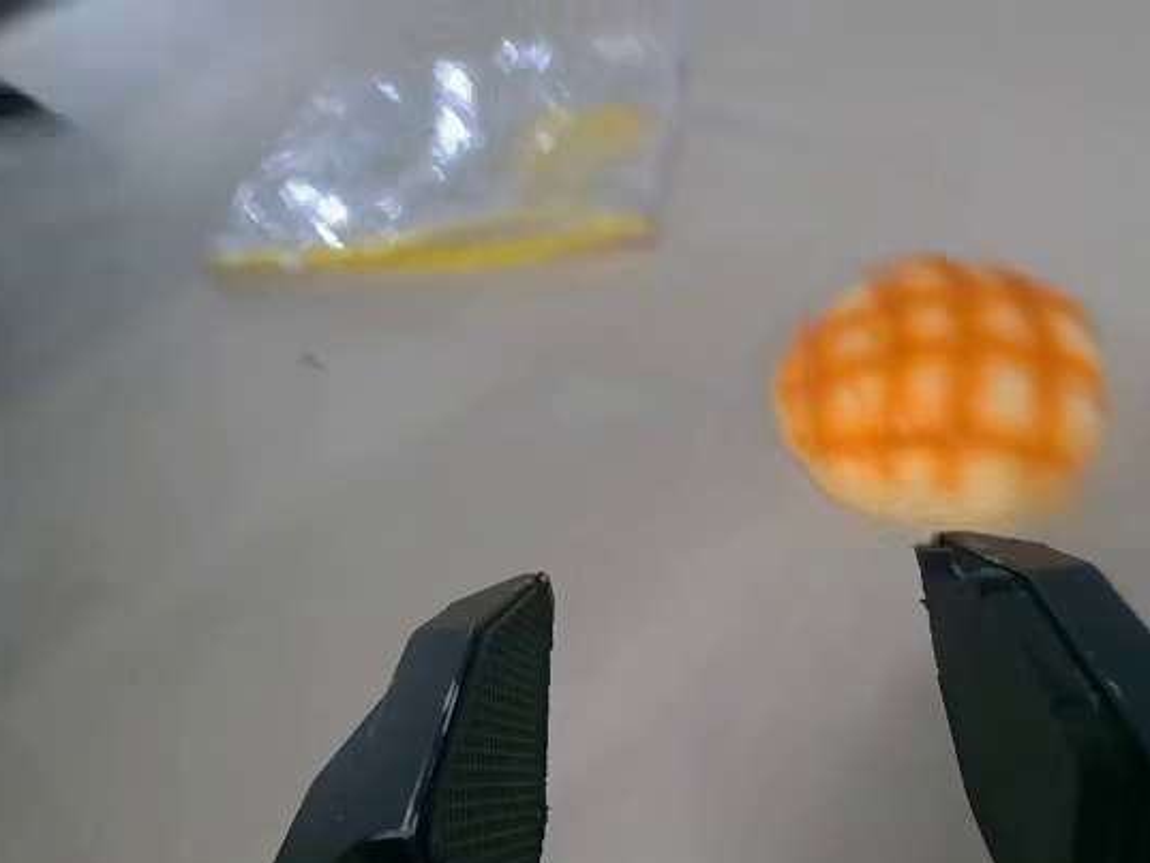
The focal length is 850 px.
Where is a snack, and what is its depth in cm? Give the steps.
Pixel: (939, 386)
Edges: (778, 363), (1104, 421)
Span in pixels = √((1104 − 778)² + (421 − 363)²) = 331 px
Actual span ≈ 9.5 cm
Depth = focal length × actual span / span in pixels = 850 × 9.5 / 331 = 24.4 cm
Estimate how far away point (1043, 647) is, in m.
0.07
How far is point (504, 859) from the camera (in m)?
0.07
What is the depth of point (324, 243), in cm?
37.7
